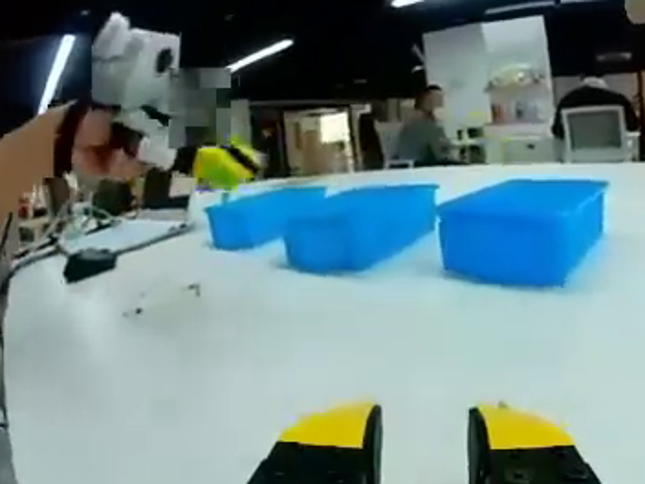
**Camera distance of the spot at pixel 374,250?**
36.7 centimetres

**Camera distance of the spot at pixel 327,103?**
445.6 centimetres

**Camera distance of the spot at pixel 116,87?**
27.5 centimetres

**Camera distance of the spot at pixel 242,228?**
51.7 centimetres

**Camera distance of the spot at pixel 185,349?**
25.9 centimetres

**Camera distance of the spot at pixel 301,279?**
36.4 centimetres

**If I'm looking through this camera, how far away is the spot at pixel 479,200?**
35.4 centimetres

